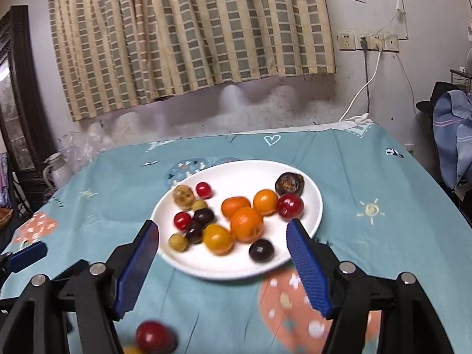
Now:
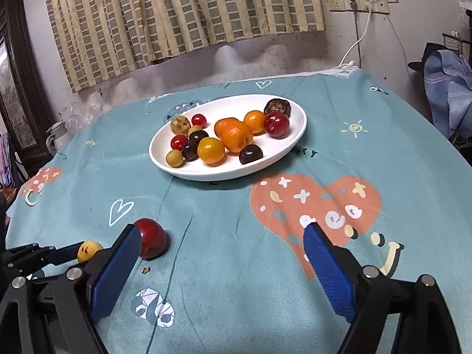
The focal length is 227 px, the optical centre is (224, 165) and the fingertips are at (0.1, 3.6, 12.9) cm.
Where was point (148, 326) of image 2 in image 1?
out of view
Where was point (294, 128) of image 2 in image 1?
[308, 211]
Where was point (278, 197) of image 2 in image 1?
[288, 300]
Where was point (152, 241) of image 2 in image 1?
[158, 344]
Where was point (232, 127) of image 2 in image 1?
[241, 214]
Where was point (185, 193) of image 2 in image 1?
[190, 283]
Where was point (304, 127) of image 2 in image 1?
[320, 216]
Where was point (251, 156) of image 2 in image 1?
[262, 253]
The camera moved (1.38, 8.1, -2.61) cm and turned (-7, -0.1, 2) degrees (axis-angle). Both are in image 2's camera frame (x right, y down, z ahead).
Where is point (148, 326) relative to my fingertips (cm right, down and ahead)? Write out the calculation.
In image 1: out of view, so can't triangulate
Estimated depth ≈ 15.3 cm
Right of the camera ≈ -6.6 cm
Down from the camera ≈ 14.0 cm
From the fingertips = (right, down, depth) − fingertips = (-6.6, 14.0, 15.3) − (0.1, 3.6, 12.9) = (-6.7, 10.4, 2.4) cm
Between the fingers? no
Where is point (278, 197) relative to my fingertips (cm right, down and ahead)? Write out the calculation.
In image 1: (288, 300)
Lens distortion: too large to triangulate
Estimated depth ≈ 24.7 cm
Right of the camera ≈ 6.1 cm
Down from the camera ≈ 3.6 cm
From the fingertips = (right, down, depth) − fingertips = (6.1, 3.6, 24.7) − (0.1, 3.6, 12.9) = (6.0, 0.0, 11.8) cm
Between the fingers? no
